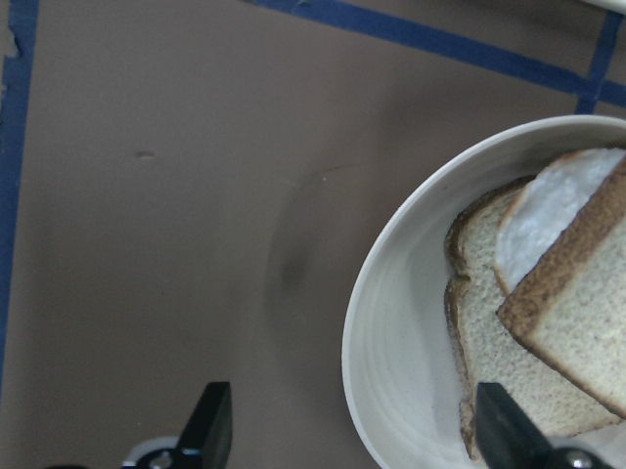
The horizontal offset in the image from the tool tip to the bread at (578, 293) is 0.088 m right.
Straight-line range from the fingertips to the plate at (391, 342): 0.061 m.
To be level with the bread at (578, 293), the gripper must still advance 0.015 m.
